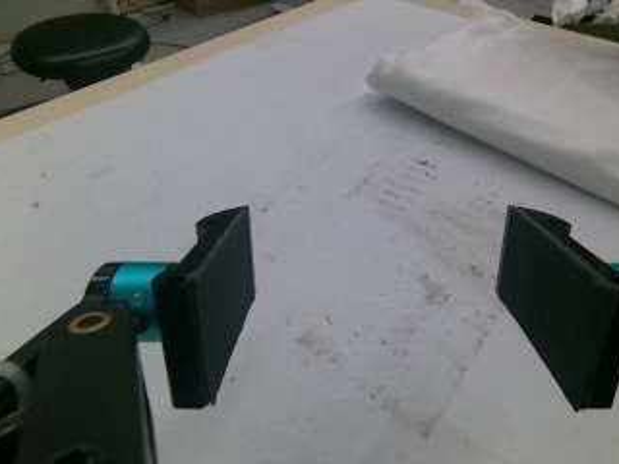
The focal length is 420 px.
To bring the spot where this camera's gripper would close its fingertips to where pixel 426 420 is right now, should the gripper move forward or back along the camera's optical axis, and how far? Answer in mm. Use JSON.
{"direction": "forward", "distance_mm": 69}

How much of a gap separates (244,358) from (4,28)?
1.815 meters

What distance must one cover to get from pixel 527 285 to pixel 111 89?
423 millimetres

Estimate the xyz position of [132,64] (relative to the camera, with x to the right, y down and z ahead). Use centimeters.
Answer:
(-44.7, -42.6, 110.0)

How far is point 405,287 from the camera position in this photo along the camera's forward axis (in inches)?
9.11

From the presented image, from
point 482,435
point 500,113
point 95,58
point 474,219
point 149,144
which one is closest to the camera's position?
point 482,435

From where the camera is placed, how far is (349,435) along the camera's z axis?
178mm

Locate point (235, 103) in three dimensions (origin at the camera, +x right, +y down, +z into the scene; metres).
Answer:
(-0.065, -0.114, 0.377)

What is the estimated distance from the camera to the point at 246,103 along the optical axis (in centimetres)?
37.7

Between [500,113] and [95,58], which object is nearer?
[500,113]

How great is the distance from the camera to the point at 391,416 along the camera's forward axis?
0.183 metres

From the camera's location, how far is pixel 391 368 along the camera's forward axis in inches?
7.82

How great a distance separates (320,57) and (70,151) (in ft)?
0.840

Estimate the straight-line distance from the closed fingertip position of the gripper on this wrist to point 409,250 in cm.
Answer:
14.4

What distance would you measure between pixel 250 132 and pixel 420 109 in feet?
0.459

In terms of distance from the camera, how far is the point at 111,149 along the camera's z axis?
1.088 feet

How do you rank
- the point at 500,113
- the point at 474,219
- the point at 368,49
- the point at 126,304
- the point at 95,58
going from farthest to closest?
the point at 95,58
the point at 368,49
the point at 500,113
the point at 474,219
the point at 126,304

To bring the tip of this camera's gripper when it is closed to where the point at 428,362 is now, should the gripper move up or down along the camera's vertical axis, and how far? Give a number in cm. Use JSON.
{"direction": "down", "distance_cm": 5.6}

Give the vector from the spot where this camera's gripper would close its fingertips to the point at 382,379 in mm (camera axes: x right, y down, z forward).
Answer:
(16, 62, 83)

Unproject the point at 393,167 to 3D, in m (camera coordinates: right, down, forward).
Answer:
(0.063, -0.048, 0.308)

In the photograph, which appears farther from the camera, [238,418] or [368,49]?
[368,49]

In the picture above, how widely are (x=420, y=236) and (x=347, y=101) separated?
172mm

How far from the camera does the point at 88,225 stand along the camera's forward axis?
0.274 m

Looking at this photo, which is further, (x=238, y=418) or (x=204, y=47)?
(x=204, y=47)

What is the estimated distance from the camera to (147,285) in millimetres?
82

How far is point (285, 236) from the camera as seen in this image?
261 millimetres

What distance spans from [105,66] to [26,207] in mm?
907
